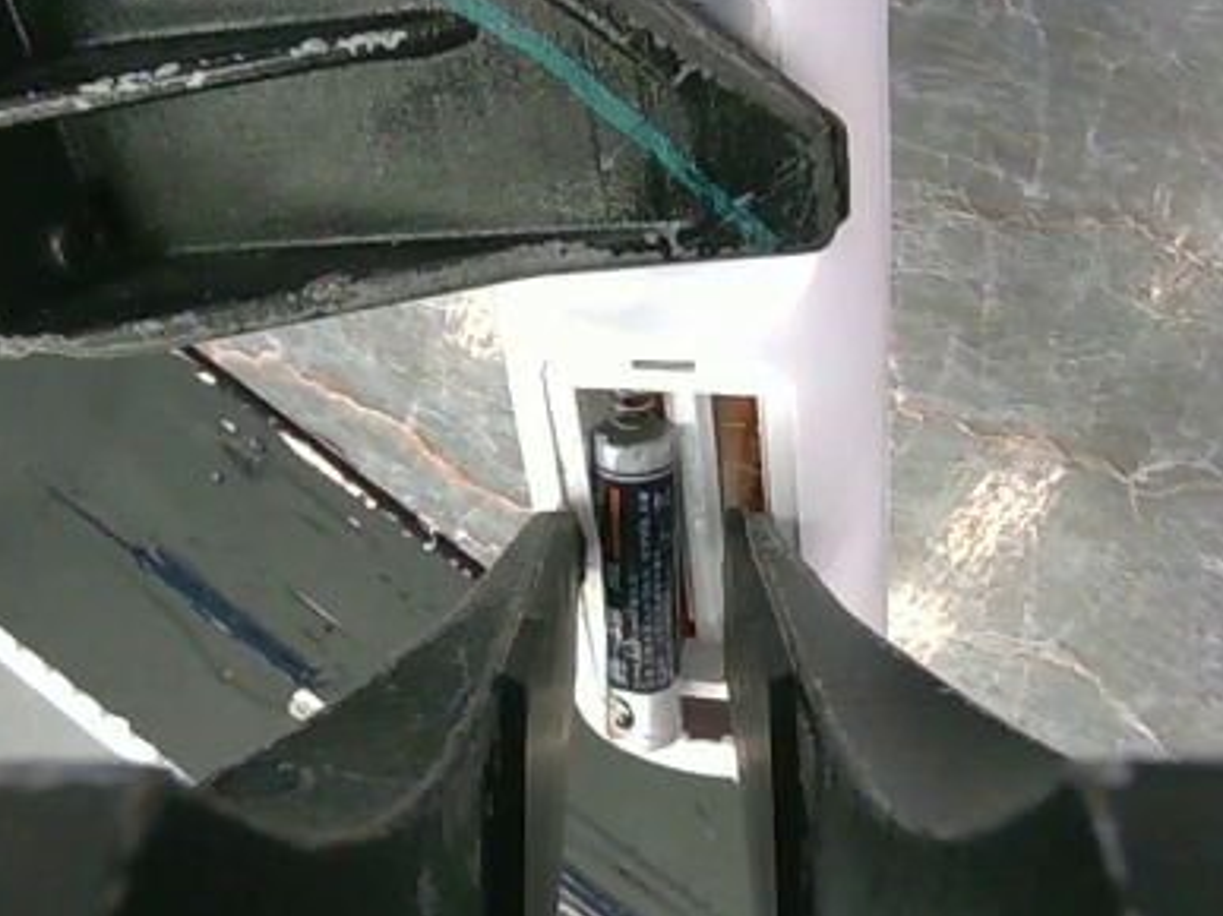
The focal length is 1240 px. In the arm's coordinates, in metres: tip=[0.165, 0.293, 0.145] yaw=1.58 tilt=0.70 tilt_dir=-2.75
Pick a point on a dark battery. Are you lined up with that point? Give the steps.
Dark battery: pixel (633, 633)
Where the gripper would land if lowered straight down: (645, 538)
Gap right in the picture ≈ -0.002 m
Gap up in the picture ≈ -0.012 m
Picture right, in the arm's axes = (cos(yaw), sin(yaw)) = (cos(1.58), sin(1.58)) = (-0.009, 1.000)
Picture up, in the arm's axes = (-sin(yaw), cos(yaw)) = (-1.000, -0.009)
Move = gap right × picture right + gap up × picture up = -0.002 × (-0.009, 1.000) + (-0.012) × (-1.000, -0.009) = (0.012, -0.002) m
Goal = tip + move = (0.165, 0.293) + (0.012, -0.002) = (0.177, 0.291) m
Distance to move = √(0.012² + (-0.002)²) = 0.012 m
Lined up (within 0.02 m)? 0.012 < 0.02, so yes
